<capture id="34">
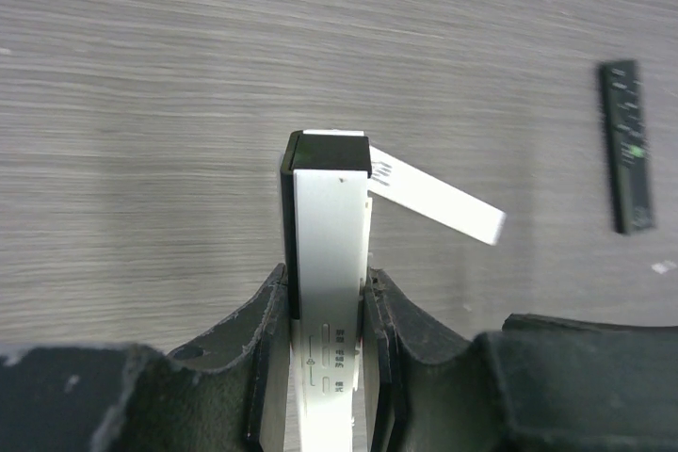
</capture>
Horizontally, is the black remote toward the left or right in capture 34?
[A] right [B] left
[A] right
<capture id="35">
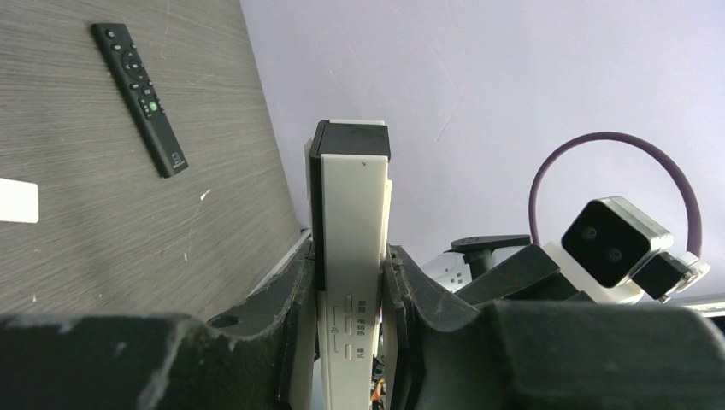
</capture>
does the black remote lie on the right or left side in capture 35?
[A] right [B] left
[B] left
